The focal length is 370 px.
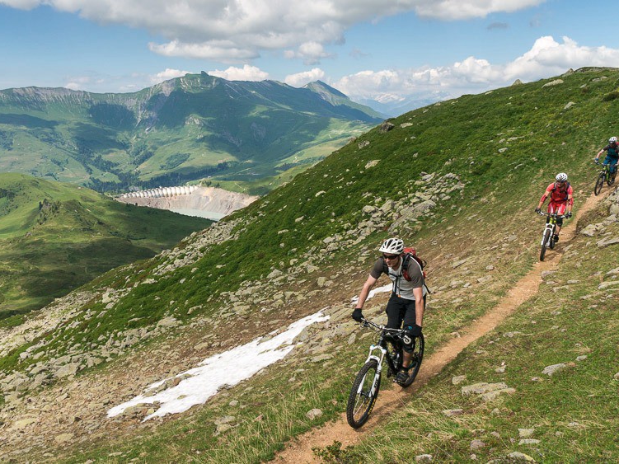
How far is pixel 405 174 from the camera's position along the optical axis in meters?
47.7

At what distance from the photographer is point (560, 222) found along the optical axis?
72.7 ft

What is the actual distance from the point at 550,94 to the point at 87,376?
6952 centimetres

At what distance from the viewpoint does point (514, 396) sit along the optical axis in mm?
10308

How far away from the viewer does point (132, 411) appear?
20.8 m

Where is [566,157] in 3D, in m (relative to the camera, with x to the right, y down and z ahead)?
(23.42, -6.90, 36.85)

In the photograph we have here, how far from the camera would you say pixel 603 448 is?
24.0 feet

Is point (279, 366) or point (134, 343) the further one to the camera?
point (134, 343)

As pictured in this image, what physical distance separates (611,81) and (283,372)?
200 feet

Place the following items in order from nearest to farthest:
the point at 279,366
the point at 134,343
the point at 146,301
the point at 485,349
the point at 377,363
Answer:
the point at 377,363
the point at 485,349
the point at 279,366
the point at 134,343
the point at 146,301

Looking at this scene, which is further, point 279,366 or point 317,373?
point 279,366

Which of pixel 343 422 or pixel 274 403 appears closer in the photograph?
pixel 343 422

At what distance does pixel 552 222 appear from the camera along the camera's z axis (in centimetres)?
2257

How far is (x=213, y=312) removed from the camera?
121ft

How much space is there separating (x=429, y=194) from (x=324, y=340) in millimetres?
25826

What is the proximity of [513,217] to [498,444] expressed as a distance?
81.2ft

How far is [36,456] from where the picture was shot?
18.9 metres

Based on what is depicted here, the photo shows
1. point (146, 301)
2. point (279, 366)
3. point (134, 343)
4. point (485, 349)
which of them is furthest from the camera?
point (146, 301)

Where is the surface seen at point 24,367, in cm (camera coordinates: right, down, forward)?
(-3516, 1678, 4245)

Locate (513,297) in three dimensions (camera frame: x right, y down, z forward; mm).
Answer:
(9022, 2948, 17642)

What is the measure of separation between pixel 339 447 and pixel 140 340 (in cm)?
3315

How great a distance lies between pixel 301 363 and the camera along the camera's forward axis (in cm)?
1814

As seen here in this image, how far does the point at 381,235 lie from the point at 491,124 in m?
27.7
